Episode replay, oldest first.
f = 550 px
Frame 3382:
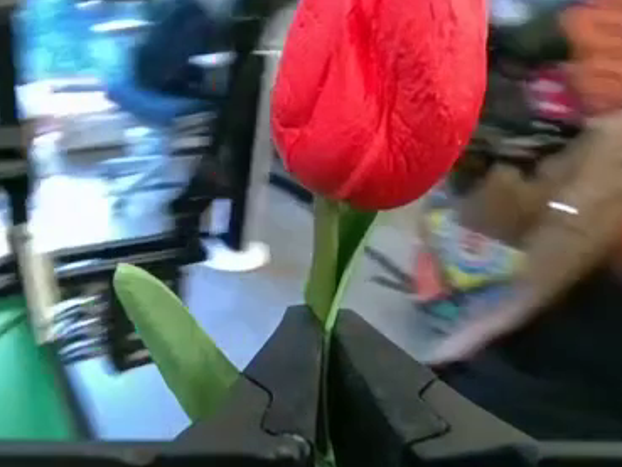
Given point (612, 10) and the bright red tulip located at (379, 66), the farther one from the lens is point (612, 10).
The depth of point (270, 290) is 7.5 feet.
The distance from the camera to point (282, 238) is 8.9 feet.
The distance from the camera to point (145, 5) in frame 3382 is 10.9 feet.
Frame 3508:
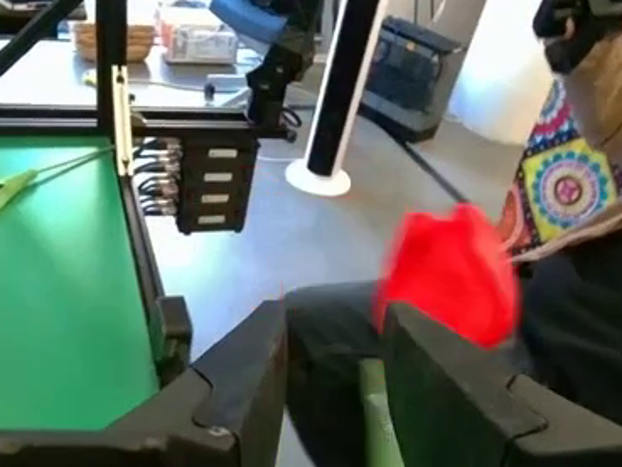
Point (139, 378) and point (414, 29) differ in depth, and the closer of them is point (139, 378).
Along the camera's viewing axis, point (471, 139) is 10.4 feet out.
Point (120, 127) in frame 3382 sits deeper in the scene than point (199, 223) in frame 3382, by 7.7 feet.
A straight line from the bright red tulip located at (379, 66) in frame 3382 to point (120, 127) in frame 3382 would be 11.0 feet long.
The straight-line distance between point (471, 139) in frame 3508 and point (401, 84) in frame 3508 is 1.6 feet.
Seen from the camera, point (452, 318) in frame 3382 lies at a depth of 6.9 feet.
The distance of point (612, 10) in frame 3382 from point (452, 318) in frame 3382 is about 3.7 feet.
